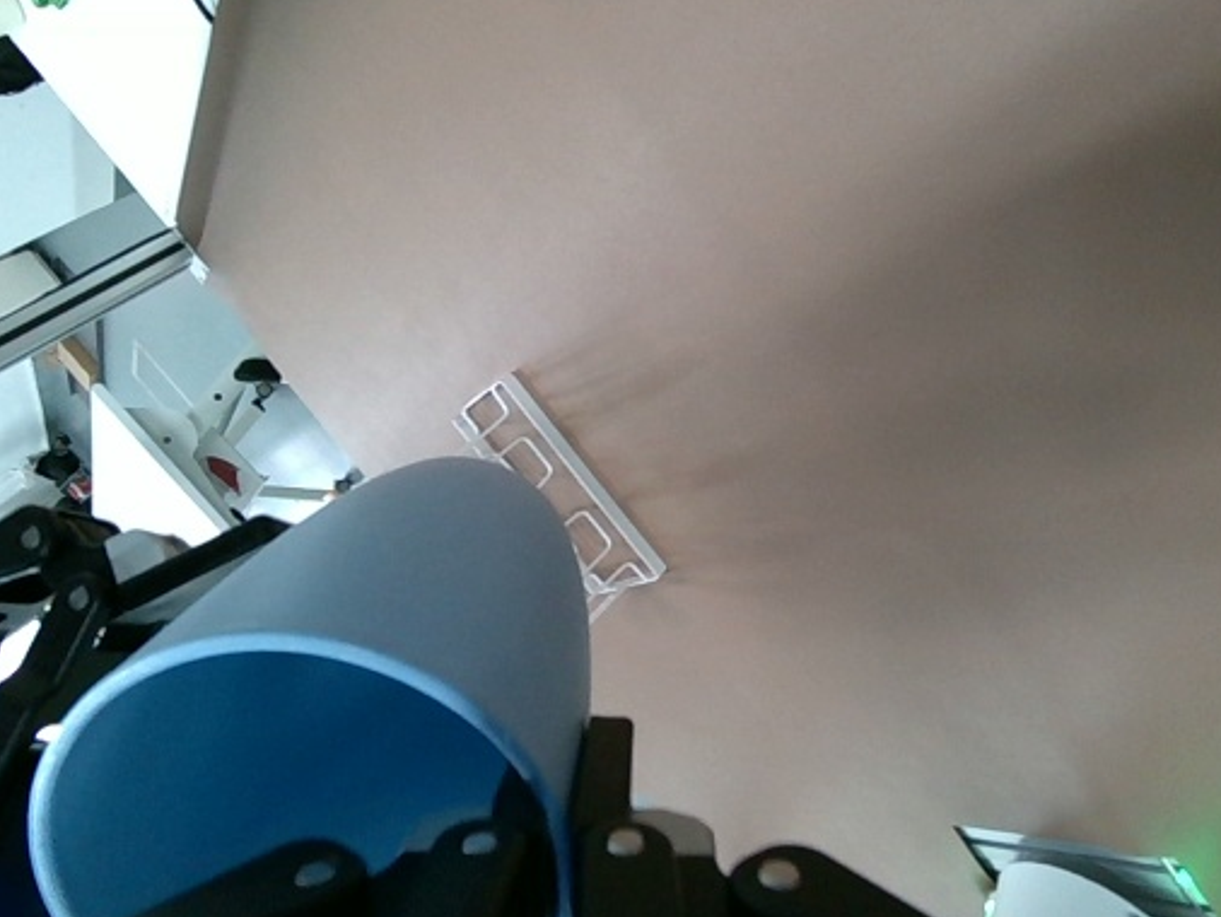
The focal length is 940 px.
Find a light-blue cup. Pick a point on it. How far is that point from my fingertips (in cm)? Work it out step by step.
Where the fingertips would meet: at (581, 773), depth: about 16.4 cm
Light-blue cup: at (351, 693), depth: about 20.3 cm
Ahead = object depth - fingertip depth = 20.3 - 16.4 = 3.9 cm
Right of the fingertips: about -5.3 cm
Down from the fingertips: about -0.3 cm
Total distance = sqrt(ahead^2 + right^2 + down^2) = sqrt(3.9^2 + (-5.3)^2 + (-0.3)^2) = 6.6 cm
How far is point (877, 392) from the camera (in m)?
0.58
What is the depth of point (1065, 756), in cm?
67.3
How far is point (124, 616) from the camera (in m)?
0.27
